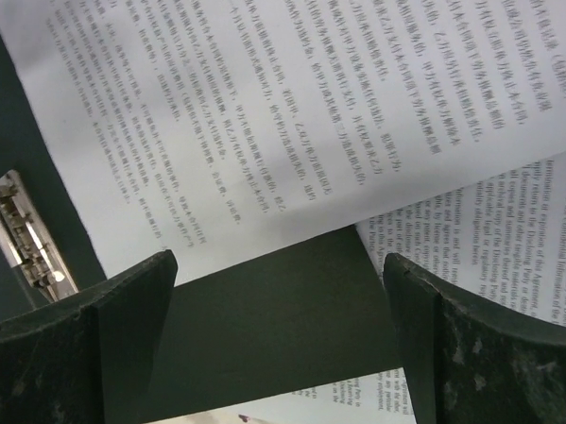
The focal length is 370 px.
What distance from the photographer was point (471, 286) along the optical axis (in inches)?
6.75

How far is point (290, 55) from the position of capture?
0.579 ft

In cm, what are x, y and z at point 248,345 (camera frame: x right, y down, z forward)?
(-2.0, 8.0, 22.3)

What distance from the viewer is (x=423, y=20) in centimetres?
15.4

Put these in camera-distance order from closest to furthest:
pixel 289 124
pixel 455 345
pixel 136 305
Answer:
pixel 455 345 < pixel 136 305 < pixel 289 124

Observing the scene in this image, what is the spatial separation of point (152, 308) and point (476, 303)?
101 mm

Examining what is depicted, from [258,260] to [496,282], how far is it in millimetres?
119

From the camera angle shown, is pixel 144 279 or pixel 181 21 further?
pixel 181 21

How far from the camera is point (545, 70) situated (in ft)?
0.471

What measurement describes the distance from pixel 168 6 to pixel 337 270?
0.535 ft

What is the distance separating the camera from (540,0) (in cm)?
13.9

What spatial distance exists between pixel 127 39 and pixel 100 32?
0.019 metres

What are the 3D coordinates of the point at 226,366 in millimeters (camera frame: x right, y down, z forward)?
(-36, 98, 233)

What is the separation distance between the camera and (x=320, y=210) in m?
0.189

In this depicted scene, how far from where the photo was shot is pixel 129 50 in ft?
0.675

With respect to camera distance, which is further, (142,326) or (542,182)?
(542,182)

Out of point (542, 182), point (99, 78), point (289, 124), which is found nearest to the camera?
point (542, 182)

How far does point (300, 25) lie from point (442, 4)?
0.203 ft

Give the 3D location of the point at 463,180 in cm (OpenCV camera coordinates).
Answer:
(8.0, -1.4, 16.2)

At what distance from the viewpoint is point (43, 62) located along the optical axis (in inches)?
8.98

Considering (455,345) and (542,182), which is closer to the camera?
(455,345)

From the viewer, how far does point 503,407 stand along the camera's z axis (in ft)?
0.213

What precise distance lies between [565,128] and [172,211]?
0.196 meters
